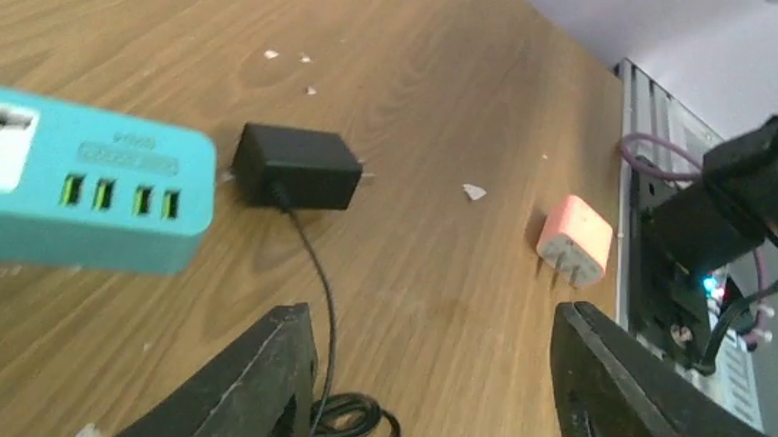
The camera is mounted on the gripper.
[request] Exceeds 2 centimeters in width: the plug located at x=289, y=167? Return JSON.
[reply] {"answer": true}
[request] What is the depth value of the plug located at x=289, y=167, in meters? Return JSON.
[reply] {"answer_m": 0.240}
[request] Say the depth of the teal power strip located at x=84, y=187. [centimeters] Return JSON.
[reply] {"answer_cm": 18.7}
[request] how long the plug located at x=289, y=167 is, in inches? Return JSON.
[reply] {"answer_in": 2.3}
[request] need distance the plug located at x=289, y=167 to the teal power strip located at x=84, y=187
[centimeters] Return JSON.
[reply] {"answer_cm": 7.7}
